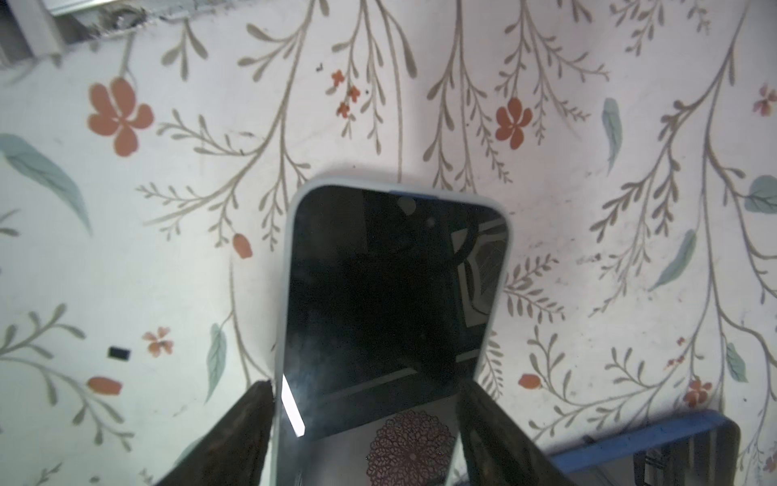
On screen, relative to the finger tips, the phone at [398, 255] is higher.
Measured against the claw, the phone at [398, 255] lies right.
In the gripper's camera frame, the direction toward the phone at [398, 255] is up.
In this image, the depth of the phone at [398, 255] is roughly 92 millimeters.
